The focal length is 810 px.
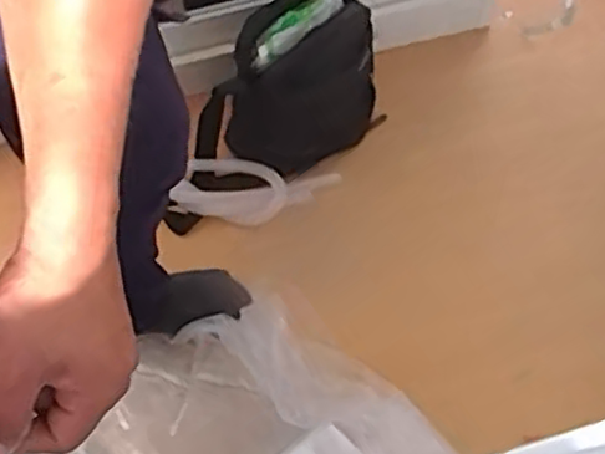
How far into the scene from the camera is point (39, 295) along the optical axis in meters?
0.40

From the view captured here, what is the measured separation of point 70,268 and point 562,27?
121.3 cm

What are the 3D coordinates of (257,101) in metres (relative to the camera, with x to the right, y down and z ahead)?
(-0.068, -0.179, 1.220)

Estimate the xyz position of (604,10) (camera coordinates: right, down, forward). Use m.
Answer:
(0.503, -0.355, 1.444)

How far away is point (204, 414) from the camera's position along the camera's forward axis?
105.3cm

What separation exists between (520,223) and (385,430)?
0.44 metres

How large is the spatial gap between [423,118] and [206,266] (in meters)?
0.44

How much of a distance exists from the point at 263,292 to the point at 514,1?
687 mm

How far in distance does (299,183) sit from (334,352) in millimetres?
295

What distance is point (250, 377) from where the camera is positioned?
1.09 metres

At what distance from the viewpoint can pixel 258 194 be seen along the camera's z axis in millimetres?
1247

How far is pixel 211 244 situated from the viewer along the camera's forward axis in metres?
1.20

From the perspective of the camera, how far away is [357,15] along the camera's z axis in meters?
1.18

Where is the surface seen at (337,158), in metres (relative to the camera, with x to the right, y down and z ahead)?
(0.054, -0.102, 1.293)

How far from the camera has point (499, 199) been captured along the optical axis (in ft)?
4.23

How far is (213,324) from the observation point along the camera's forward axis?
1101mm

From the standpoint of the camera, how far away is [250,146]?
4.147 feet
